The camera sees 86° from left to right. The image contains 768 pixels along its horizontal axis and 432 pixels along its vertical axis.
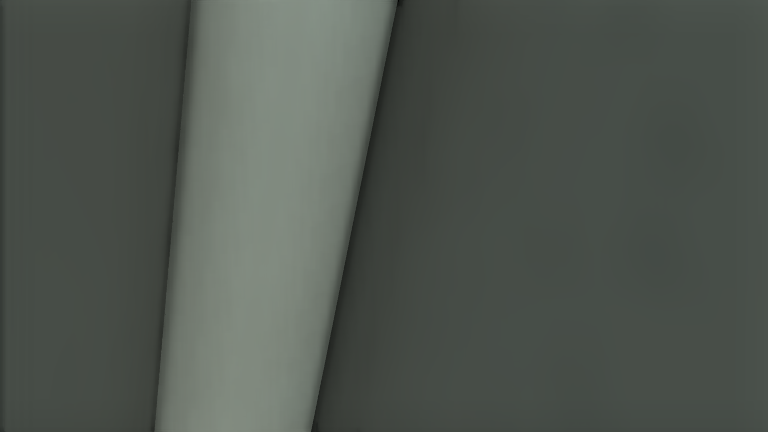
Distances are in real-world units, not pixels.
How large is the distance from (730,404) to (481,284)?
0.224 feet

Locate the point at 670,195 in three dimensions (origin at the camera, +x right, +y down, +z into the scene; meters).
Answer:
(0.054, -0.004, 0.078)

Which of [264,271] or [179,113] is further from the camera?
[264,271]

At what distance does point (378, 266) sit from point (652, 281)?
141mm

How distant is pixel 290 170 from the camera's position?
9.16 inches

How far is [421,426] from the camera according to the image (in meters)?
0.153

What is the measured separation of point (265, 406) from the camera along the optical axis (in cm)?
27.5

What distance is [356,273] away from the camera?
23.9 centimetres

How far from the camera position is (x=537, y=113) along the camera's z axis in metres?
0.113

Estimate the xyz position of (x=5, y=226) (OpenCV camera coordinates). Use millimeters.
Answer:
(-42, 1, 45)

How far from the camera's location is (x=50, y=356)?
0.208 ft

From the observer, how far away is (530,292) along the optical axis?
0.109 metres

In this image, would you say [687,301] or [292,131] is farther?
[292,131]

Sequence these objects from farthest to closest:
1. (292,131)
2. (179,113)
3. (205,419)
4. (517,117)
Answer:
(205,419) → (292,131) → (179,113) → (517,117)

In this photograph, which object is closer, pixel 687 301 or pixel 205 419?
pixel 687 301

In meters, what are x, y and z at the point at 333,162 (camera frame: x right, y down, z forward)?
(-0.029, -0.031, 0.239)

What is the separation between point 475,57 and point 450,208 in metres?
0.054

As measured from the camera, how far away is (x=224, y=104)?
21.1 centimetres

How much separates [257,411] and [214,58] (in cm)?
22.0

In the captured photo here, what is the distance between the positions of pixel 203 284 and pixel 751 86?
243 millimetres

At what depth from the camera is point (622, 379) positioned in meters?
0.083

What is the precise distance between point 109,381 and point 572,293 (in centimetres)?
11.9

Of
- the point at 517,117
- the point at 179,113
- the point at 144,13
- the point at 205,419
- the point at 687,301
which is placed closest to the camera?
the point at 687,301
